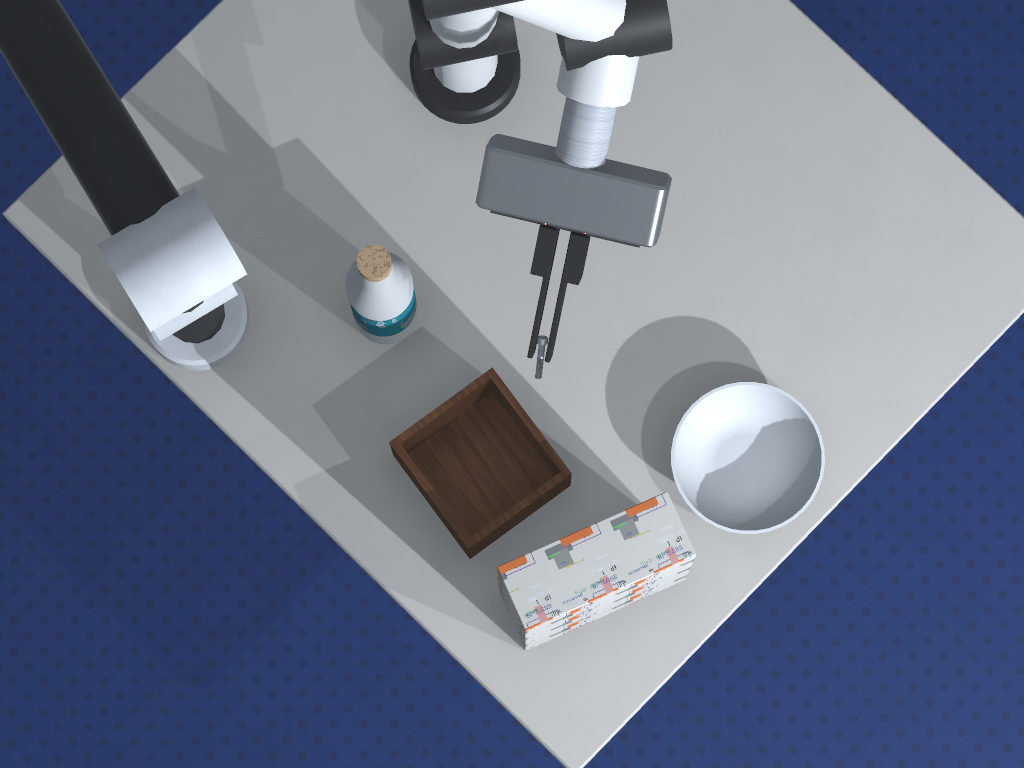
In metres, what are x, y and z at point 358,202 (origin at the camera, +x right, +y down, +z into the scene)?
(-0.145, -0.172, 2.905)

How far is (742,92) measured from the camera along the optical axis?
2922 millimetres

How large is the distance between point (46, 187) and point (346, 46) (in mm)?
315

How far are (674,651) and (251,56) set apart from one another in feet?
2.276

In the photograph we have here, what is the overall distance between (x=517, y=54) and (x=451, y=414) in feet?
1.149

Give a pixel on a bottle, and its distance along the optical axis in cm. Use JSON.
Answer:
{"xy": [381, 295], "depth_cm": 271.6}

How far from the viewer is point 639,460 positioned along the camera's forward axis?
286.2 cm

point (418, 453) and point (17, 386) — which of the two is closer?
point (418, 453)

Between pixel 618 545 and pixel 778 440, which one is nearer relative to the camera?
pixel 618 545

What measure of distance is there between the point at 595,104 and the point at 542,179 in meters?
0.084

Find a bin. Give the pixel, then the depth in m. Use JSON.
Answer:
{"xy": [481, 463], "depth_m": 2.859}

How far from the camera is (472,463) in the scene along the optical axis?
9.379ft

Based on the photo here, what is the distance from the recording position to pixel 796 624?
11.401ft

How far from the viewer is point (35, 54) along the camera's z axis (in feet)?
7.340

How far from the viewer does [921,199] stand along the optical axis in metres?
2.903

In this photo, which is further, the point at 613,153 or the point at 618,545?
the point at 613,153

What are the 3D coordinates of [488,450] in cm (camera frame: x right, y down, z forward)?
(-2.2, 6.2, 286.1)

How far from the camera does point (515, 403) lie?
2.790 m

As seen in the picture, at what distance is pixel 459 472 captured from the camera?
2.857 m
